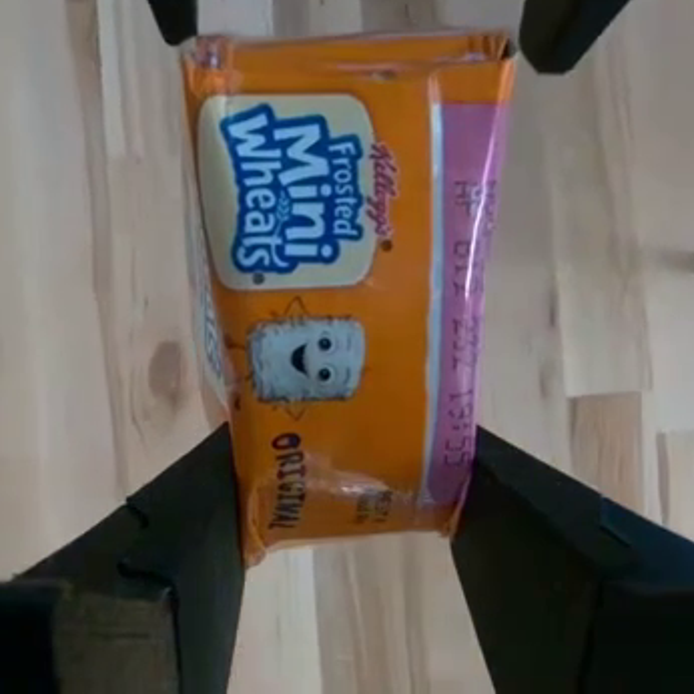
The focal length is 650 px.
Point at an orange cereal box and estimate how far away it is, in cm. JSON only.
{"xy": [345, 125], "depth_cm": 7.5}
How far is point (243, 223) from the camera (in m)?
0.07
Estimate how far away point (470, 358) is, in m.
0.08
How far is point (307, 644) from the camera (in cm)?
32.5
